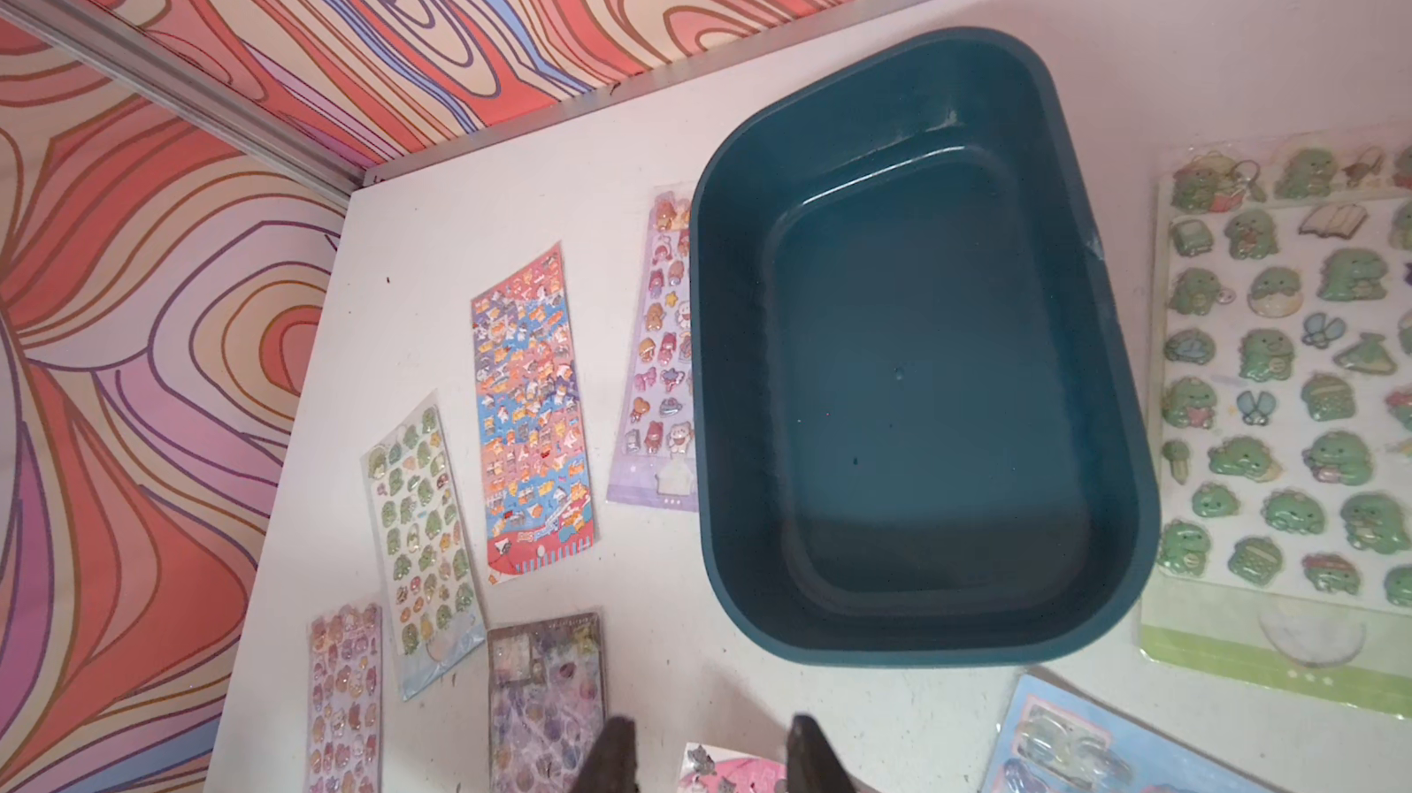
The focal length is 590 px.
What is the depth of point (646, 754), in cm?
32.6
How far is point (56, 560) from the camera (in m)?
0.500
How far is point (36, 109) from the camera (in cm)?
48.7
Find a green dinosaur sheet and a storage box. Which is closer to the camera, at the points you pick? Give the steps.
Green dinosaur sheet: at (1327, 396), depth ≈ 22.2 cm
Storage box: at (915, 361), depth ≈ 30.3 cm
Compare the depths: 22.2 < 30.3
Answer: green dinosaur sheet
